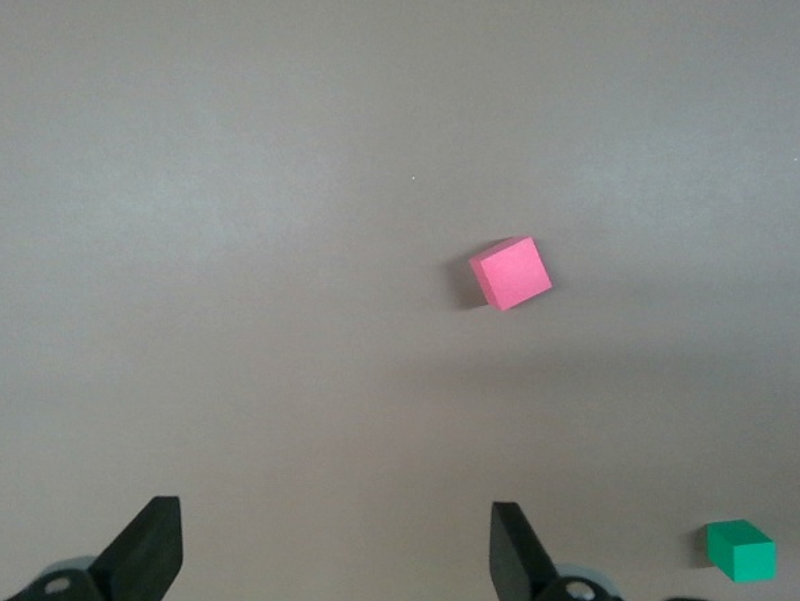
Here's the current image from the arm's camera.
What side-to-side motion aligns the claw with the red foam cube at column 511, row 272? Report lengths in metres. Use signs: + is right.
+0.158

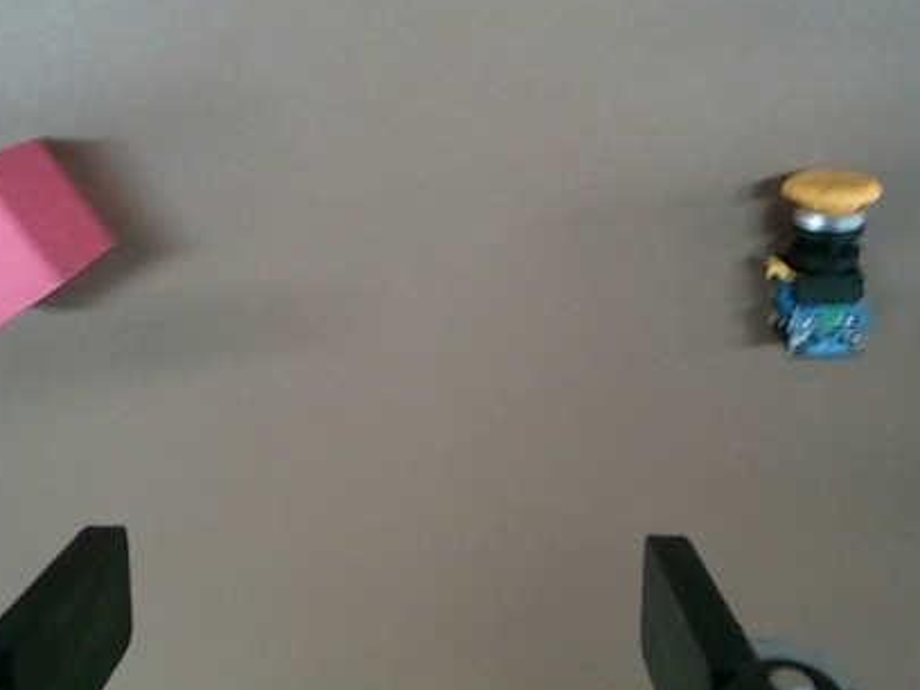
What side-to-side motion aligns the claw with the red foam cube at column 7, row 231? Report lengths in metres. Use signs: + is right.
-0.161

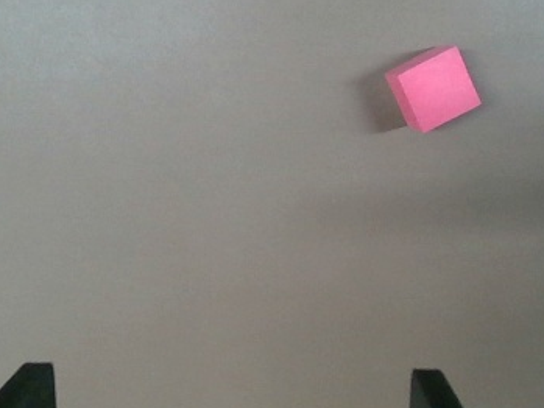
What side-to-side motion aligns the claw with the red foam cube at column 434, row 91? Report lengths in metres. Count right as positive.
+0.157

